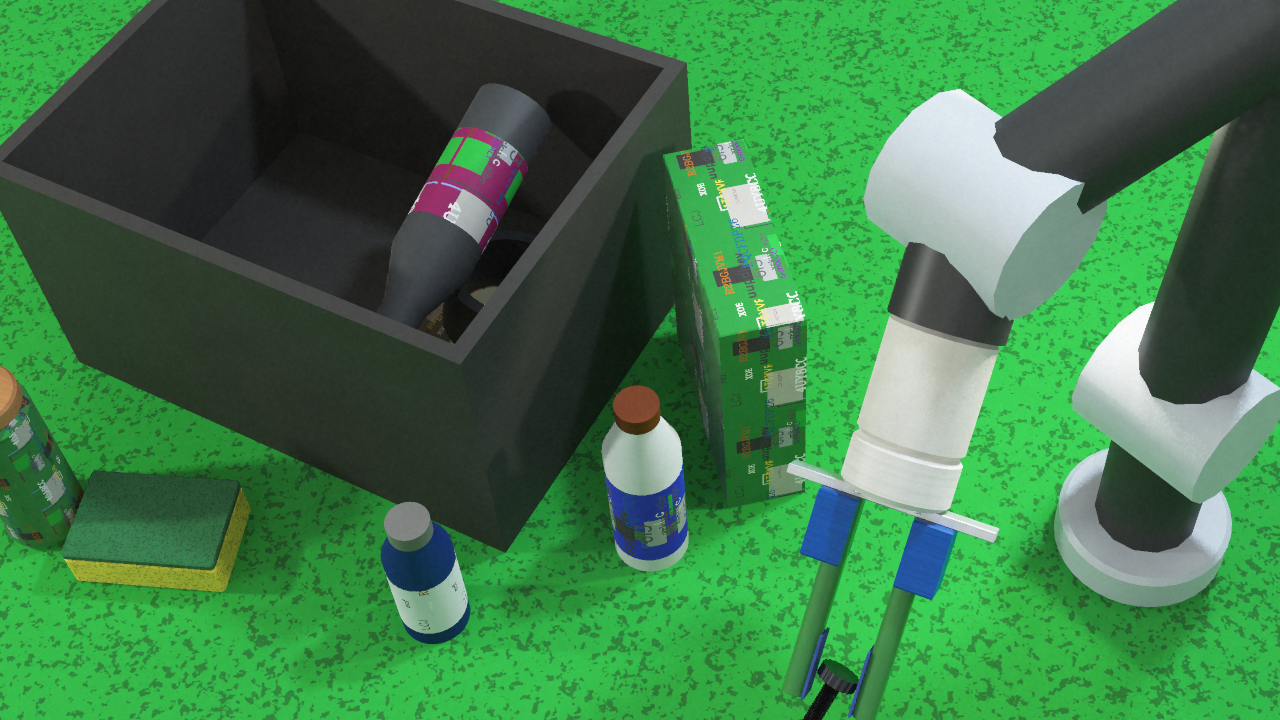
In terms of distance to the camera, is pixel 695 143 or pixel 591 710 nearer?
pixel 591 710

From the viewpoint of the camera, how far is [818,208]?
56.25 inches

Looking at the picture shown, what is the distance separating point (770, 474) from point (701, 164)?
22.5 cm

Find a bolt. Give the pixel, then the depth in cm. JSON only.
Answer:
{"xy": [833, 685], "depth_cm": 97.8}

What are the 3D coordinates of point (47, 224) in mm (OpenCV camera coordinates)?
(-416, -95, 1220)

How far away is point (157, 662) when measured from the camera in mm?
1207

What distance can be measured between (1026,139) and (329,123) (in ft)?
2.493

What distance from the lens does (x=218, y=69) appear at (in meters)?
1.390

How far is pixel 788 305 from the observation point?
1.110 meters

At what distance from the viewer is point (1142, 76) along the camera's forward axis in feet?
2.851

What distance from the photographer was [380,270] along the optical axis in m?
1.415

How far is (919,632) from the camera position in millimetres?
1182

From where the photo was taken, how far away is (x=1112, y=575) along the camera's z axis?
3.815 feet

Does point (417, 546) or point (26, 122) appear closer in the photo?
point (417, 546)

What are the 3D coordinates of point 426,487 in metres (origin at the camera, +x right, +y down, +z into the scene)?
(-0.151, 0.090, 1.228)

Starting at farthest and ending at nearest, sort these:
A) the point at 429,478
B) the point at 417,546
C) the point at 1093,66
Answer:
the point at 429,478, the point at 417,546, the point at 1093,66

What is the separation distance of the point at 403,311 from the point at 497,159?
0.131 metres

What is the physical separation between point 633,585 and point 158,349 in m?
0.394
